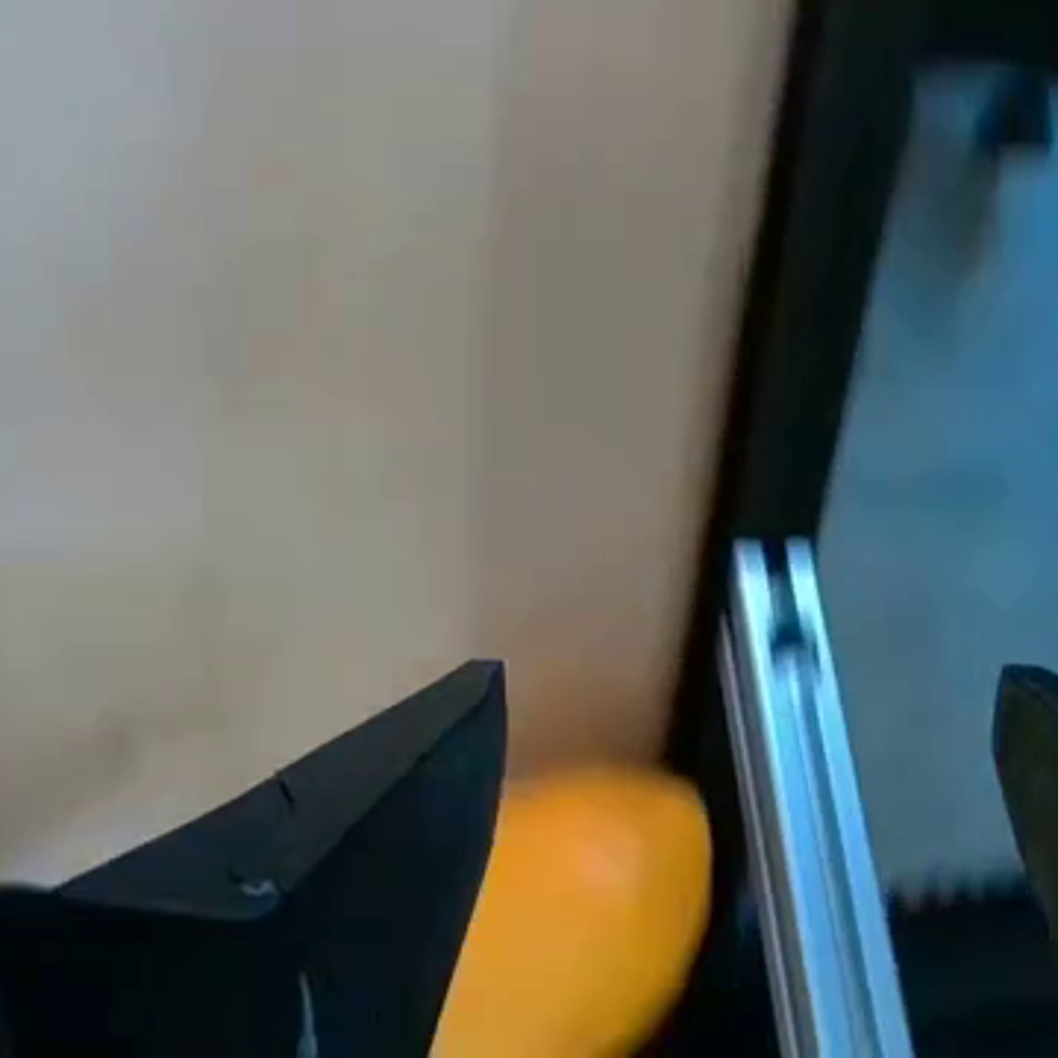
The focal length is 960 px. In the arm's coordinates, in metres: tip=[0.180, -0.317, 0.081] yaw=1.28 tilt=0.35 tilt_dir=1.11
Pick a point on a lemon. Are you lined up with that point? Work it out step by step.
Lemon: at (565, 903)
Going straight down, the gripper lands at: (529, 462)
Error right in the picture ≈ -0.004 m
Error up in the picture ≈ -0.086 m
Picture right, in the arm's axes = (cos(yaw), sin(yaw)) = (cos(1.28), sin(1.28)) = (0.287, 0.958)
Picture up, in the arm's axes = (-sin(yaw), cos(yaw)) = (-0.958, 0.287)
Move = error right · picture right + error up · picture up = -0.004 · (0.287, 0.958) + (-0.086) · (-0.958, 0.287) = (0.081, -0.029) m
Target = tip + move = (0.180, -0.317) + (0.081, -0.029) = (0.261, -0.346) m
Distance to move = √(0.081² + (-0.029)²) = 0.086 m
Lined up (within 0.02 m)? 0.086 ≥ 0.02, so no
